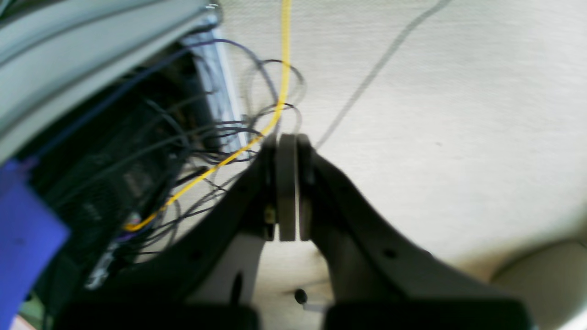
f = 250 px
Could you estimate how far the point at (285, 237) is from the camera?
9.7 cm

Measure how far the point at (381, 265) and the point at (397, 287) are from each other.
0.6 cm

How far from the camera would you say the point at (397, 287) is?
4.9 cm

